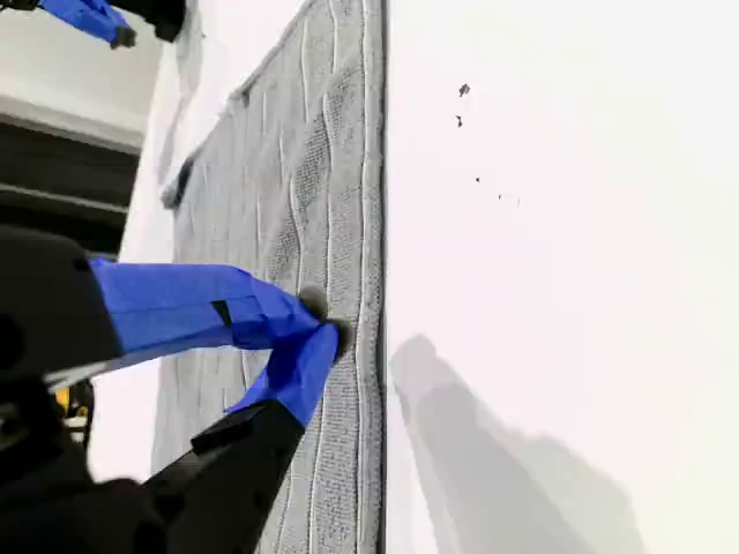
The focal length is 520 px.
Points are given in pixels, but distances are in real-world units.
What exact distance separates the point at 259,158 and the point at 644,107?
21.5cm

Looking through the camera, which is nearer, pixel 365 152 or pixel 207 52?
pixel 365 152

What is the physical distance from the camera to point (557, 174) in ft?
0.397

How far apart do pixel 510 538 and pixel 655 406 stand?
1.84 inches

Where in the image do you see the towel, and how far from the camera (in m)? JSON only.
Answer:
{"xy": [290, 173], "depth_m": 0.239}

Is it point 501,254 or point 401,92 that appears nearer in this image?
point 501,254

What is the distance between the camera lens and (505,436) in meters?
0.124

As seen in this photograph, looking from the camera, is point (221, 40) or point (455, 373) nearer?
point (455, 373)

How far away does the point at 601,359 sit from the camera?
4.19 inches

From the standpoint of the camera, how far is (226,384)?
0.928 ft

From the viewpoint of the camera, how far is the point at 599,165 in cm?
11.2

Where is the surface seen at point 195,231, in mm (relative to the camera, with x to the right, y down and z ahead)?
(-130, -33, 383)

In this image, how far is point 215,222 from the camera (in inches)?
13.41

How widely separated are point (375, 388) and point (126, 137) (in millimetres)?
2319

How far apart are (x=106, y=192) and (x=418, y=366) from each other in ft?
8.093

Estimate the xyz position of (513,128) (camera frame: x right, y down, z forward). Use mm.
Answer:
(36, -38, 134)

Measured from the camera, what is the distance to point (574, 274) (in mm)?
114

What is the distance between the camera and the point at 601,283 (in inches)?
4.27
